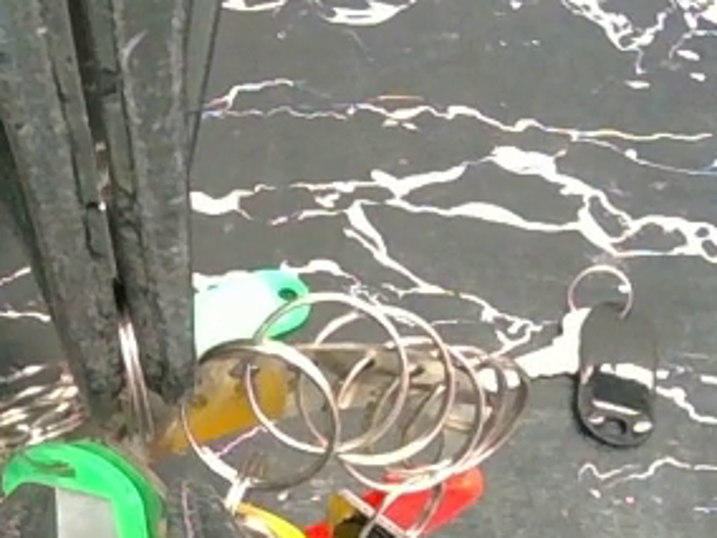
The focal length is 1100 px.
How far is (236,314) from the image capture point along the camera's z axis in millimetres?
322

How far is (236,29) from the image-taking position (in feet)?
1.345

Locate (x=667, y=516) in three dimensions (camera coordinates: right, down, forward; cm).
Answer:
(8.1, 6.7, 30.6)

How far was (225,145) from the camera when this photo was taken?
371 millimetres

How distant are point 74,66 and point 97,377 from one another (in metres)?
0.036

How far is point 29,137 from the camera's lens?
0.119 m

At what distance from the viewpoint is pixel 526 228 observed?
36.6 centimetres

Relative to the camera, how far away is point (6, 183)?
143 millimetres

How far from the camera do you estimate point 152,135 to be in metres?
0.123

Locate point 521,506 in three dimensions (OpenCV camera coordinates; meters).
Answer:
(0.042, 0.064, 0.299)

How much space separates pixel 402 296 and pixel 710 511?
4.08 inches

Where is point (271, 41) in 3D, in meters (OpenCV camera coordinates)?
(-0.033, -0.082, 0.408)

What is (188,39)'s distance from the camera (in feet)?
0.425

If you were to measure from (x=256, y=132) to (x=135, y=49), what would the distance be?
25.7cm

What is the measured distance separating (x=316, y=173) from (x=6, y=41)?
0.254m

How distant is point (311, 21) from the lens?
419 millimetres
